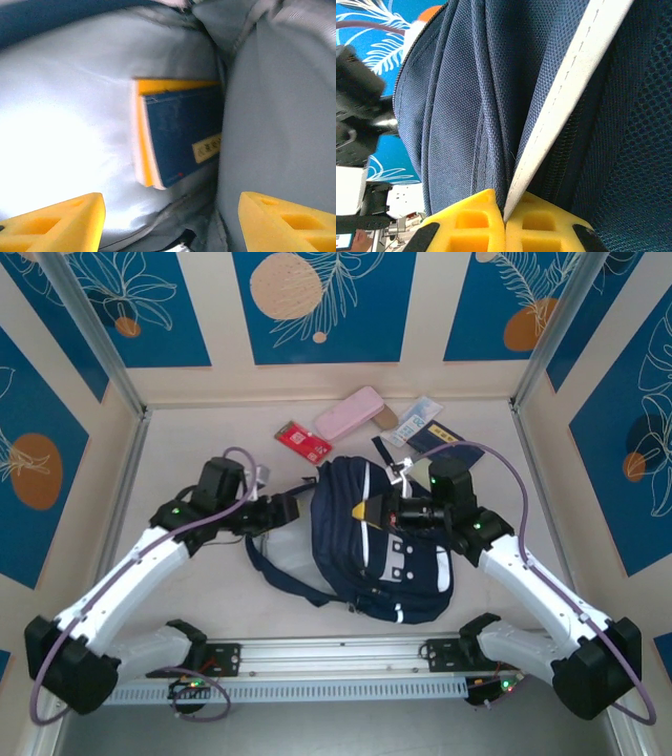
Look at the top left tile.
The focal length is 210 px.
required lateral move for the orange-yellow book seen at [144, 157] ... left
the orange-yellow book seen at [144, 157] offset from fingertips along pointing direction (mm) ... 144
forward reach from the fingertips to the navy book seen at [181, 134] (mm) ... 182
